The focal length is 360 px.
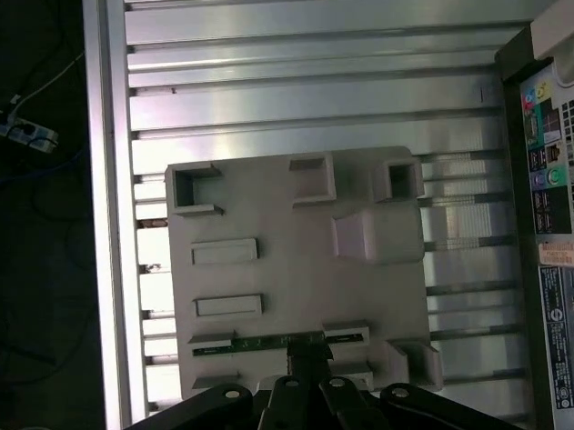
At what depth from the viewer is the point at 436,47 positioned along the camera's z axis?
33.2cm

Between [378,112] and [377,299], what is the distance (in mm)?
167

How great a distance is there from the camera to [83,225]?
1.12 meters

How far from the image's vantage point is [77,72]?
1.16 meters

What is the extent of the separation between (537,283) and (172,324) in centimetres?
31.5

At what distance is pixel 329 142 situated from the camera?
1.061ft

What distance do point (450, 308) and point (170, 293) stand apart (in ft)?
0.81

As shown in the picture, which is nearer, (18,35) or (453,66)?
(453,66)

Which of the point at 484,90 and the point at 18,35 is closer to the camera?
the point at 484,90

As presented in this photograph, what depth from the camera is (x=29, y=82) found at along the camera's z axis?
115.2 centimetres

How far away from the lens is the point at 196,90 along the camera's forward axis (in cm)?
32.6

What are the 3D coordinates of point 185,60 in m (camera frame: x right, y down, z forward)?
(-0.092, -0.140, 0.326)

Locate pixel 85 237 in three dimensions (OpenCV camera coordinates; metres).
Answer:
(-0.631, 0.072, 1.119)

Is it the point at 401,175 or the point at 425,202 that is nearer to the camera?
the point at 401,175

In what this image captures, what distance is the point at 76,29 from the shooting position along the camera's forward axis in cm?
117.5

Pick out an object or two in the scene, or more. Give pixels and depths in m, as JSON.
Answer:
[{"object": "grey fixture plate", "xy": [296, 270], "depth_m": 0.309}, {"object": "slatted aluminium desk", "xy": [314, 97], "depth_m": 0.327}]

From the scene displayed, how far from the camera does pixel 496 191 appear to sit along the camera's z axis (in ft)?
1.07

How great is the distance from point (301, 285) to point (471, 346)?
163 millimetres
